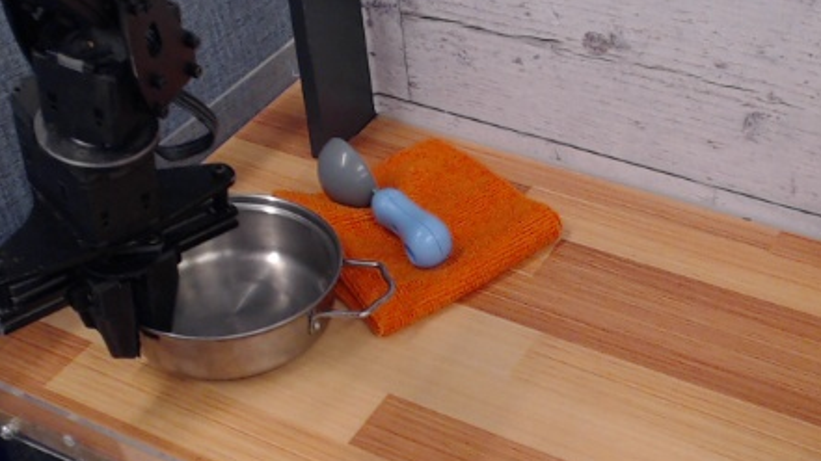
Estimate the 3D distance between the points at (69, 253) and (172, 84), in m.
0.074
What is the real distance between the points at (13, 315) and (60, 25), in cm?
10.8
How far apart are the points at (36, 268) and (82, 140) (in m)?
0.052
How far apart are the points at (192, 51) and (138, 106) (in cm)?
2.9
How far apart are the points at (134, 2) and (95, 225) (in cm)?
9.3
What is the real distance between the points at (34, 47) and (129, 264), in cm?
10.2
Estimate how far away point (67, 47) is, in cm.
35.9
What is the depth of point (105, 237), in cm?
41.0
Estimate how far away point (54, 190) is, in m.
0.410
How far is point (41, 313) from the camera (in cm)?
41.9
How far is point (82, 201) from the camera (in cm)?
39.6
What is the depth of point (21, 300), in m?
0.413
